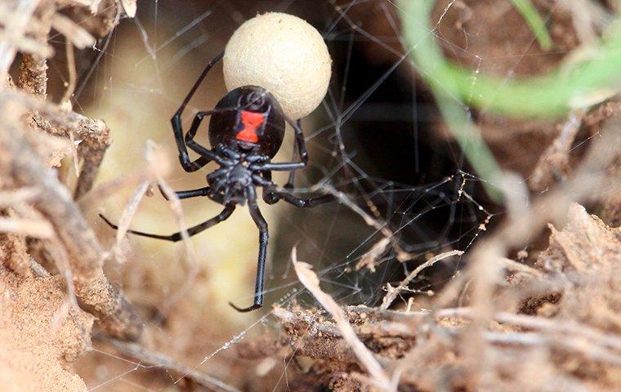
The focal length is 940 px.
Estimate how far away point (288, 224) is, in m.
0.13
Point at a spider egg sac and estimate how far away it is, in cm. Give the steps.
Location: (280, 61)
Endpoints: (234, 33), (327, 89)
Size in pixels = √((327 − 234)² + (89 − 33)²) = 109 px
True size ≈ 1.2 cm
Depth = focal length × true size / size in pixels = 940 × 1.2 / 109 = 10.3 cm
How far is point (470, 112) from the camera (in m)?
0.12
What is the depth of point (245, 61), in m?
0.10
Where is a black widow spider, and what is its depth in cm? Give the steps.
Location: (239, 162)
Endpoints: (222, 52), (247, 309)
Size in pixels = √((247 − 222)² + (309 − 52)²) = 258 px
True size ≈ 3.0 cm
Depth = focal length × true size / size in pixels = 940 × 3.0 / 258 = 10.9 cm
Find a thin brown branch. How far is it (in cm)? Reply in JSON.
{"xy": [413, 275], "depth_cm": 9.0}
